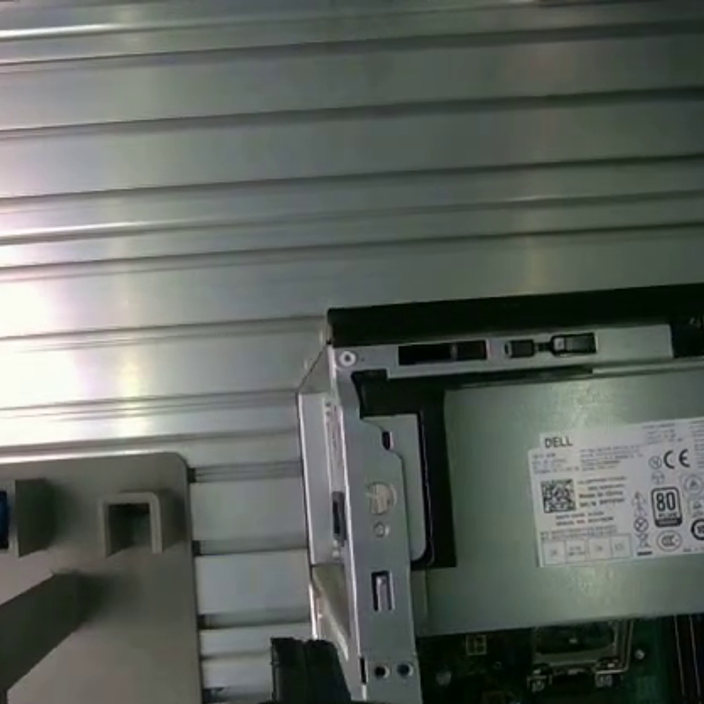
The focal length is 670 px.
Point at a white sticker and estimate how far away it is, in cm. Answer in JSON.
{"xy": [601, 507], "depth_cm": 20.8}
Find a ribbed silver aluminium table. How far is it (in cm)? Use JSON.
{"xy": [232, 254], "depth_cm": 37.4}
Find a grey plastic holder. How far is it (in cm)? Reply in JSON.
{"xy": [29, 659], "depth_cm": 27.2}
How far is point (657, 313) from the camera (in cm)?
20.1
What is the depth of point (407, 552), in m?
0.19
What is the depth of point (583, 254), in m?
0.38
